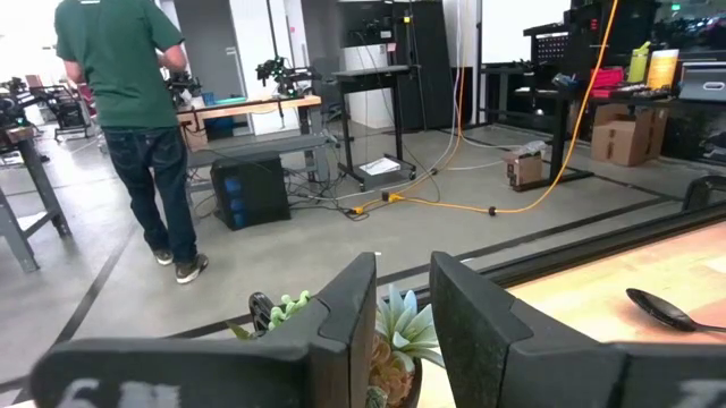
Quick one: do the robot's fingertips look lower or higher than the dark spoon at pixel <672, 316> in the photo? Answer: higher
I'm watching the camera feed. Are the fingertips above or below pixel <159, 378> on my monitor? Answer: above
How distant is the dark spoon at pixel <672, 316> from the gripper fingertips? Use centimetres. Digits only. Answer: 32.7
